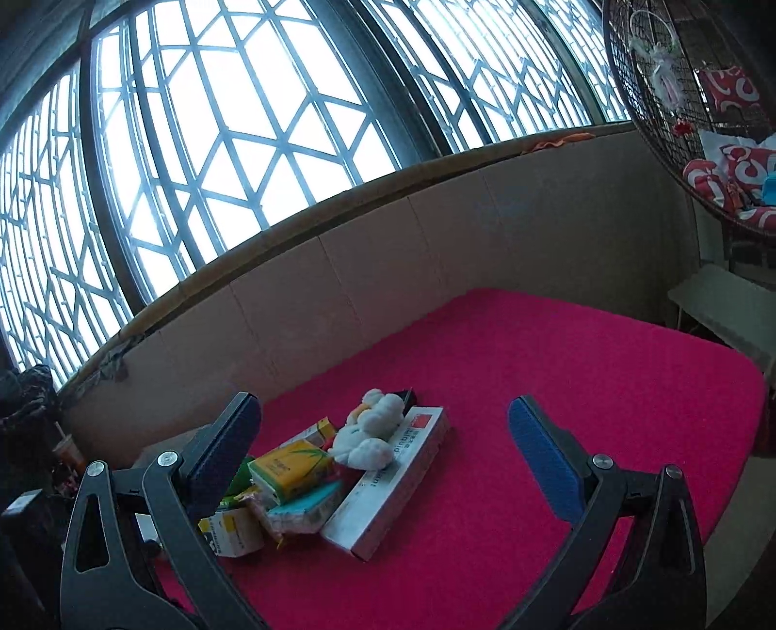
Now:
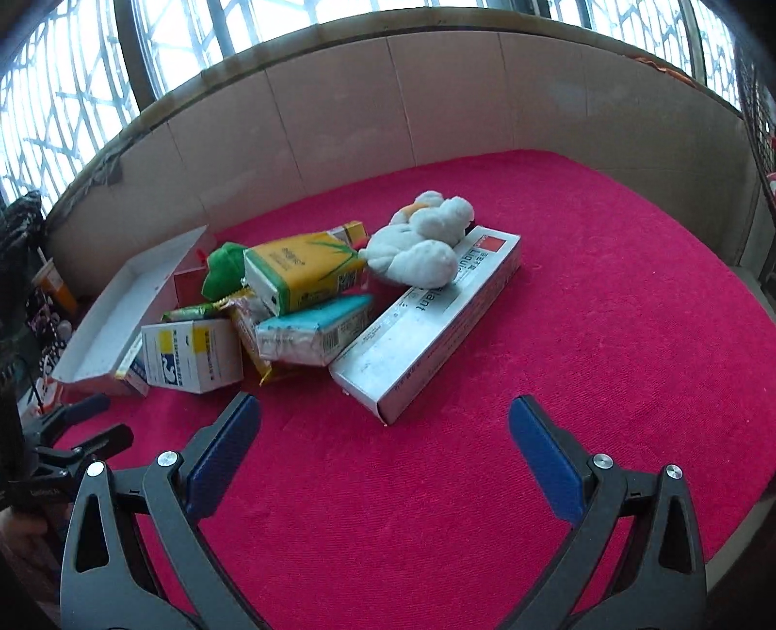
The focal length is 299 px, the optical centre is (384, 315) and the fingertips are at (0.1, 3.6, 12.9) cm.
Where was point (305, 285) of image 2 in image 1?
[293, 483]
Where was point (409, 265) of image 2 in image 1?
[359, 459]
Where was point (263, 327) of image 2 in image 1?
[271, 513]
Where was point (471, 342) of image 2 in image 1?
[418, 496]
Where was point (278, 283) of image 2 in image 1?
[275, 485]
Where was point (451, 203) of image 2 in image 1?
[385, 400]
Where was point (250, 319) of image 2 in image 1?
[262, 506]
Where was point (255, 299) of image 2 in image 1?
[262, 492]
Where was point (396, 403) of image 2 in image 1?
[366, 548]
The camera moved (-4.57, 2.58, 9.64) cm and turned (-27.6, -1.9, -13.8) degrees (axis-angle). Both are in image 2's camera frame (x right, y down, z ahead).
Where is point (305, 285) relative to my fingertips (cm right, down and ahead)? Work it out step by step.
Same point in image 1: (293, 483)
Lens distortion: too large to triangulate
Estimated depth ~ 18.2 cm
Right of the camera = (x - centre x) * depth / focal length = (305 - 384) * 18.2 / 299 = -4.8 cm
Down from the camera = (y - centre y) * depth / focal length = (285 - 315) * 18.2 / 299 = -1.8 cm
From the fingertips = (right, down, depth) - fingertips = (-4.8, -1.8, 18.2) - (0.1, 3.6, 12.9) = (-4.9, -5.4, 5.3) cm
Would closing now pinch that exact spot? no
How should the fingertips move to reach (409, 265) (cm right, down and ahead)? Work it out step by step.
Same point in image 1: (359, 459)
Lens distortion: too large to triangulate
Estimated depth ~ 19.1 cm
Right of the camera = (x - centre x) * depth / focal length = (409 - 384) * 19.1 / 299 = 1.6 cm
Down from the camera = (y - centre y) * depth / focal length = (265 - 315) * 19.1 / 299 = -3.2 cm
From the fingertips = (right, down, depth) - fingertips = (1.6, -3.2, 19.1) - (0.1, 3.6, 12.9) = (1.5, -6.8, 6.2) cm
Would closing now pinch that exact spot? no
